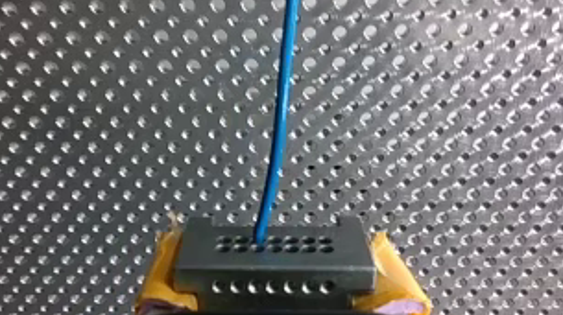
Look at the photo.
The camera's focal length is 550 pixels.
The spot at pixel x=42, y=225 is 0 mm above the table.
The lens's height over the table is 374 mm.
